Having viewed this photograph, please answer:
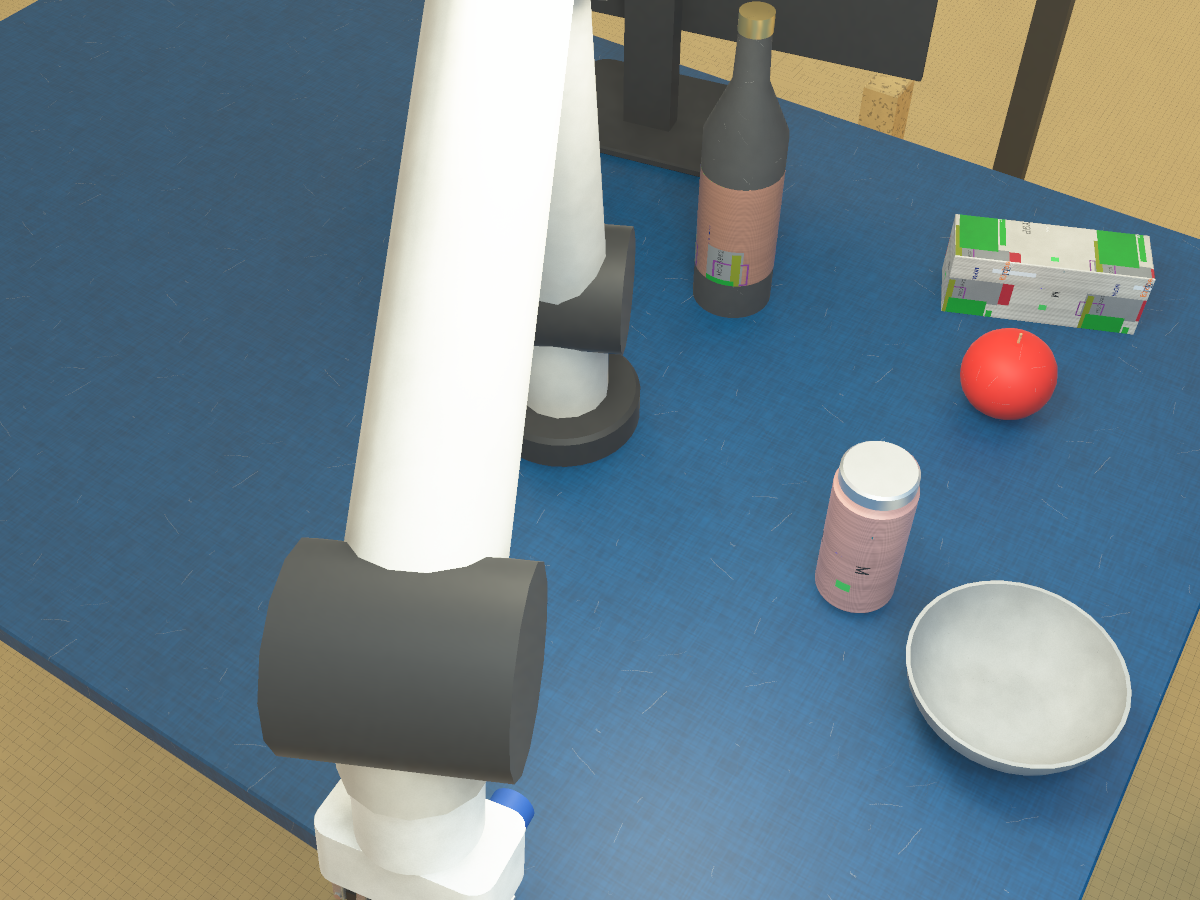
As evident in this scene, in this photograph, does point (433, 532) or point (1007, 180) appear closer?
point (433, 532)

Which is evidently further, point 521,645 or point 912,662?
point 912,662

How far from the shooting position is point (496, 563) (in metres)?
0.603

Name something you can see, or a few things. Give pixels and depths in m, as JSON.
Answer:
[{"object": "monitor", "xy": [800, 29], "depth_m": 1.342}, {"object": "jar", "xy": [867, 526], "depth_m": 0.954}]

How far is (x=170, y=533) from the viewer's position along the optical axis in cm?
109.5

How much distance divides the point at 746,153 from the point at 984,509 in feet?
1.194

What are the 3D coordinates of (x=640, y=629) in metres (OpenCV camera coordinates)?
(0.032, 0.140, 1.029)

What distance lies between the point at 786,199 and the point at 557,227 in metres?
0.521

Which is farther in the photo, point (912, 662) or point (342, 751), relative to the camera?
point (912, 662)

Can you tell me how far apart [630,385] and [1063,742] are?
0.458 meters

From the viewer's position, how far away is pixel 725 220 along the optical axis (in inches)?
46.78

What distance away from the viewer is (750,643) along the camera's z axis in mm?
1020

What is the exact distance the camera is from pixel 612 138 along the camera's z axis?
4.771 feet

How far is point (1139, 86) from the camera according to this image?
315.0 cm

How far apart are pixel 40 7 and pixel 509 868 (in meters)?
1.414

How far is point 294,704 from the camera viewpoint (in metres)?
0.575

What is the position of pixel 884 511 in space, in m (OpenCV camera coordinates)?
(0.204, 0.044, 0.946)

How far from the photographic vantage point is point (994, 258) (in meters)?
1.222
